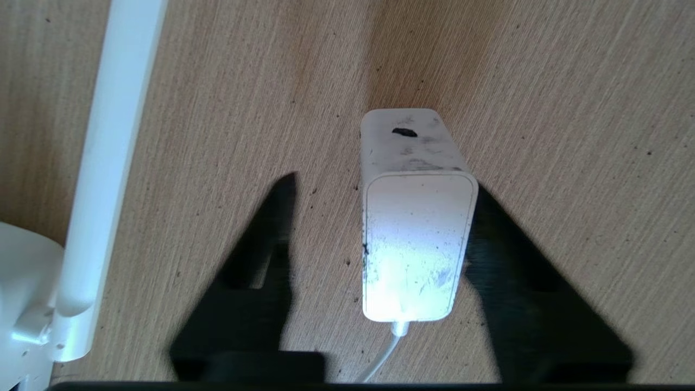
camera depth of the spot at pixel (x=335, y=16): 0.123 m
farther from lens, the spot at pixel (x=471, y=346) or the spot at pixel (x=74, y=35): the spot at pixel (x=471, y=346)
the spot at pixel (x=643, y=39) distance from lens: 0.125 m
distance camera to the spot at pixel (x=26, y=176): 0.142 m
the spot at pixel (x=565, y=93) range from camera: 0.131 m
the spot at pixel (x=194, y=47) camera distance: 0.127 m
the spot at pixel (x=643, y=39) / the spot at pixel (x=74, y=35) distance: 0.204 m
